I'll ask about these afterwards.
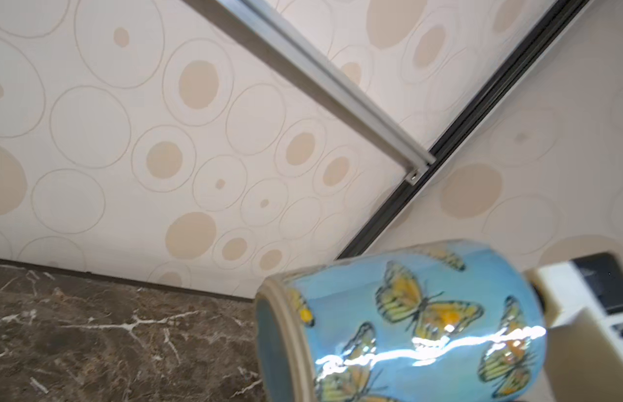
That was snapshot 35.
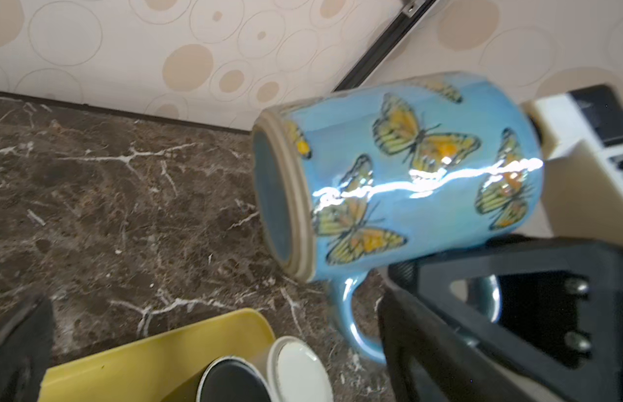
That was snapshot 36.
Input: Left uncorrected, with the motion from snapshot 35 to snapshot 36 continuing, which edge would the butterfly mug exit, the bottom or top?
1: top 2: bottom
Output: 1
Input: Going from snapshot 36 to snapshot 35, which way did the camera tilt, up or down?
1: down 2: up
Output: 2
